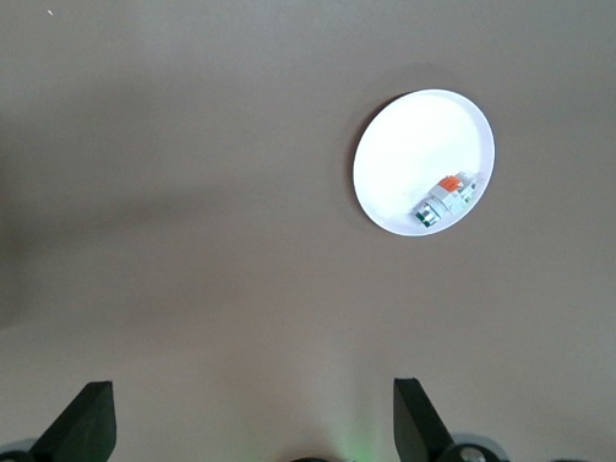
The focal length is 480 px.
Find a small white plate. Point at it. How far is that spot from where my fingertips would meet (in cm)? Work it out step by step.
Where the fingertips would meet: at (254, 388), depth ~ 16.4 cm
Small white plate: at (431, 135), depth ~ 58.5 cm
Ahead = object depth - fingertip depth = 58.5 - 16.4 = 42.1 cm
Right of the fingertips ~ 19.1 cm
Down from the fingertips ~ -16.0 cm
Distance = sqrt(ahead**2 + right**2 + down**2) = sqrt(42.1**2 + 19.1**2 + (-16.0)**2) = 48.9 cm
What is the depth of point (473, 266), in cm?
66.8
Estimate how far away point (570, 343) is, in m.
0.754
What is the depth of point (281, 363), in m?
0.665
